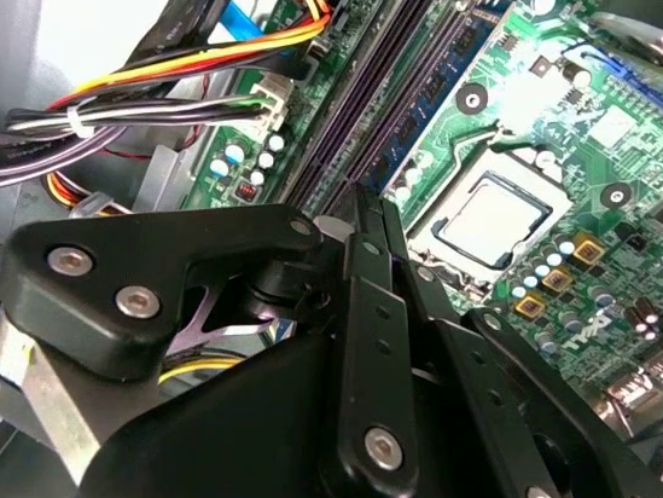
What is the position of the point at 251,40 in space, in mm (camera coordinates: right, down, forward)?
(-23, -60, 138)

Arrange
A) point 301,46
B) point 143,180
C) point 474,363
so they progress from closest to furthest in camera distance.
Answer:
point 474,363
point 301,46
point 143,180

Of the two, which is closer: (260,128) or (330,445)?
(330,445)

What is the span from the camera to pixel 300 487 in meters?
0.062

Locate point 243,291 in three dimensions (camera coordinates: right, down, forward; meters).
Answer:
(-0.021, 0.010, 0.113)

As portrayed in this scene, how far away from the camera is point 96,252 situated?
0.260 ft

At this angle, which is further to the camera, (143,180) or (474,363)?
(143,180)

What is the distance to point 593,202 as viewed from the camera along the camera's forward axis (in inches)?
7.92

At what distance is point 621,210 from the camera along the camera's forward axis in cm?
20.2

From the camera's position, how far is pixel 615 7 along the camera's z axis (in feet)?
0.426

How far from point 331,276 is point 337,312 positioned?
2.3cm

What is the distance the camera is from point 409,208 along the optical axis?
0.211 m

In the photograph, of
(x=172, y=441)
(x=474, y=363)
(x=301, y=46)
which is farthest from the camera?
(x=301, y=46)

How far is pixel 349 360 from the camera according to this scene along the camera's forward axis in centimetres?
7.8

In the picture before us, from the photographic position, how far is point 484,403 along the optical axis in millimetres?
83

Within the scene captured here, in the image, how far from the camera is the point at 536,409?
0.106 m

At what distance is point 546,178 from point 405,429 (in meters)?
0.155

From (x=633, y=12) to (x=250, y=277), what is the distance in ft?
0.383

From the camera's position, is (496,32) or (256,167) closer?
(496,32)

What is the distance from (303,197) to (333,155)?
0.023m

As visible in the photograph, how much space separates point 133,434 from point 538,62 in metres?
0.175

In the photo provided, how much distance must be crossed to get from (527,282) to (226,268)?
0.161m

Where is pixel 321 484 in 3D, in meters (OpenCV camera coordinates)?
(-0.001, 0.032, 0.064)
